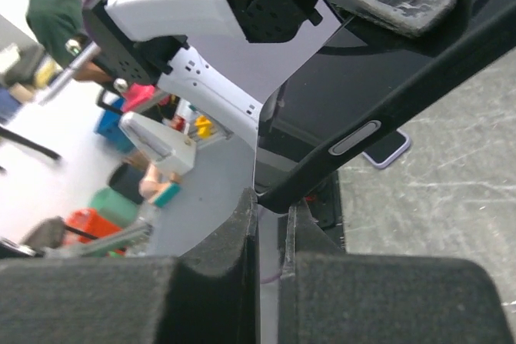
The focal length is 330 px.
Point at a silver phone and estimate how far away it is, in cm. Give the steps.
Location: (388, 148)
Opposite edges: (370, 162), (405, 134)
Apparent size = sqrt((405 - 370)^2 + (162 - 134)^2) = 45 px
Real size ≈ 7.9 cm
Distance = focal length * real size / apparent size = 330 * 7.9 / 45 = 57.9 cm
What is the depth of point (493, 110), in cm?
53.1
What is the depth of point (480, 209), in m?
0.454
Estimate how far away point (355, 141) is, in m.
0.104
